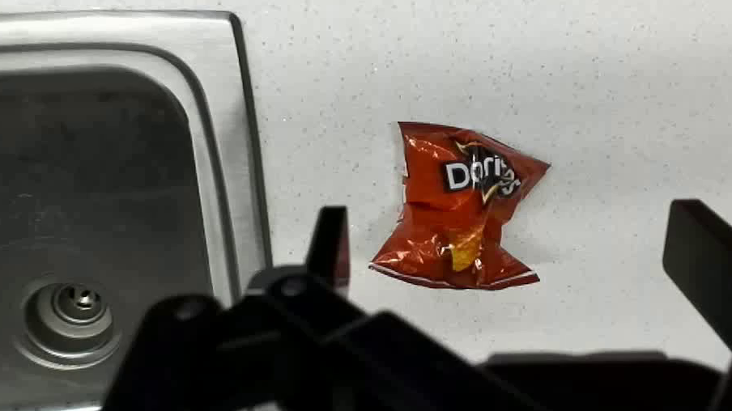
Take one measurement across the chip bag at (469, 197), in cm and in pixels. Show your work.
Actual size ≈ 11.6 cm
Opposite edges: (451, 287), (482, 135)
Size in pixels = sqrt((482 - 451)^2 + (287 - 135)^2) = 155 px
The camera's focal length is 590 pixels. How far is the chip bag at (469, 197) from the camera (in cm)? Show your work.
Depth = focal length * actual size / size in pixels = 590 * 11.6 / 155 = 44.2 cm
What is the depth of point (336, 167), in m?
0.469
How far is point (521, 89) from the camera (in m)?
0.471
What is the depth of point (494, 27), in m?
0.451
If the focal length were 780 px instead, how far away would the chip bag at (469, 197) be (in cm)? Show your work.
Depth = focal length * actual size / size in pixels = 780 * 11.6 / 155 = 58.4 cm
